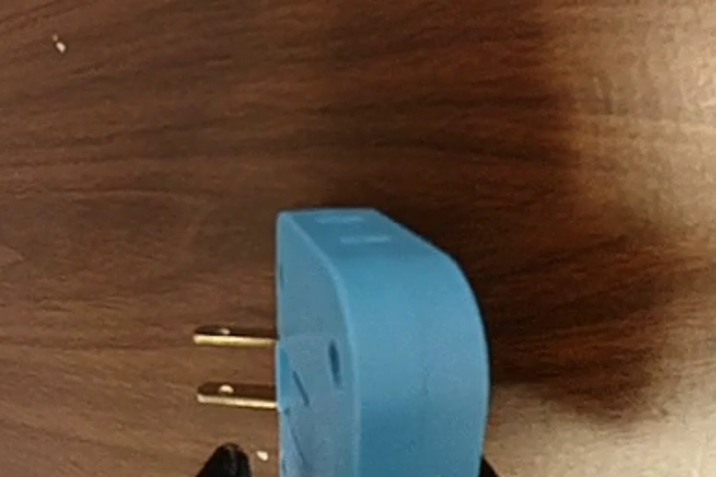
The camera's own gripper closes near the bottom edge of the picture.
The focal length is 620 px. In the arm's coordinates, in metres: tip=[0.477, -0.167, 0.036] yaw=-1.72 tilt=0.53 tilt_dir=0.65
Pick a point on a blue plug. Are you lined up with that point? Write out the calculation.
Blue plug: at (381, 351)
Where the gripper would land: (347, 475)
Error right in the picture ~ 0.013 m
Error up in the picture ~ 0.033 m
Picture right, in the arm's axes = (cos(yaw), sin(yaw)) = (cos(-1.72), sin(-1.72)) = (-0.149, -0.989)
Picture up, in the arm's axes = (-sin(yaw), cos(yaw)) = (0.989, -0.149)
Move = error right * picture right + error up * picture up = 0.013 * (-0.149, -0.989) + 0.033 * (0.989, -0.149) = (0.031, -0.018) m
New position = tip + move = (0.477, -0.167) + (0.031, -0.018) = (0.508, -0.185) m
Distance to move = sqrt(0.031**2 + (-0.018)**2) = 0.036 m
Lined up (within 0.02 m)? 0.036 >= 0.02, so no
